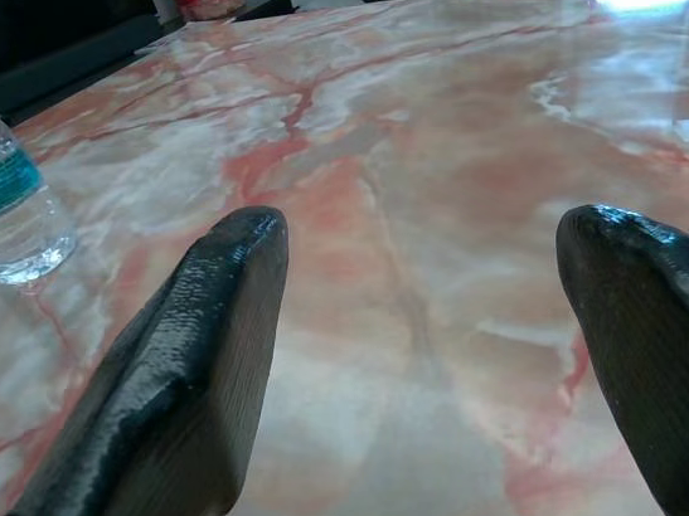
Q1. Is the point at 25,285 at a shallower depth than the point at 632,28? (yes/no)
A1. yes

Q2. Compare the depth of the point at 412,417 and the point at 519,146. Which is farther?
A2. the point at 519,146

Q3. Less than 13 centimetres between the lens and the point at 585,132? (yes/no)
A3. no

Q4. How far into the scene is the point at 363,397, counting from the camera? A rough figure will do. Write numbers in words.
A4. seventeen centimetres

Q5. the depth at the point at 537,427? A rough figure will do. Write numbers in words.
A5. fifteen centimetres

